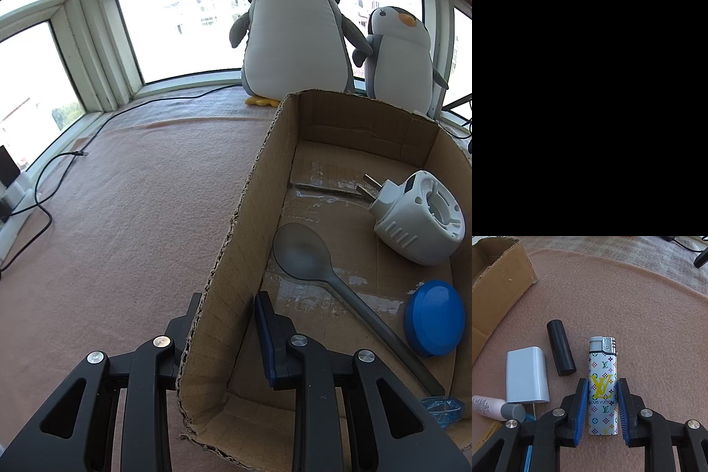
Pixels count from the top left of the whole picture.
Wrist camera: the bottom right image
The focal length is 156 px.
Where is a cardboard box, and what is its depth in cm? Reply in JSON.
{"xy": [483, 309], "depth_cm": 12.3}
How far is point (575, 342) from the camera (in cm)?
14.7
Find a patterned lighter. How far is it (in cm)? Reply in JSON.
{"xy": [603, 389], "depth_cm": 11.1}
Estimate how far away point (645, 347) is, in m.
0.14
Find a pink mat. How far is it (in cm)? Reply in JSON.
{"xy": [652, 319], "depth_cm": 15.4}
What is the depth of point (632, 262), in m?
0.20
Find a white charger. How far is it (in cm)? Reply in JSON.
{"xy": [527, 375], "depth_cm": 11.4}
